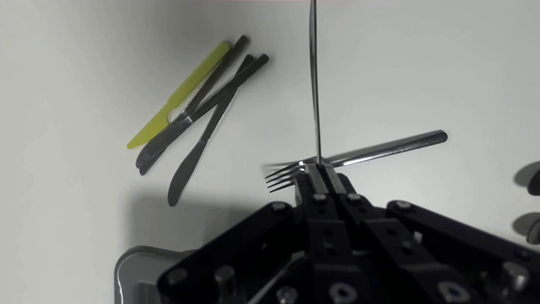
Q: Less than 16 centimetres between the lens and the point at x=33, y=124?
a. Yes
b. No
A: b
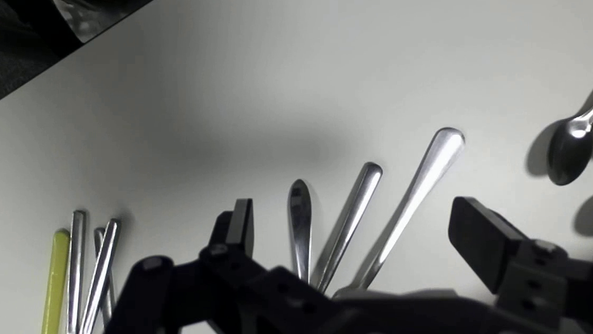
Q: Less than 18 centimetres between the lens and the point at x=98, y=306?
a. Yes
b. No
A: b
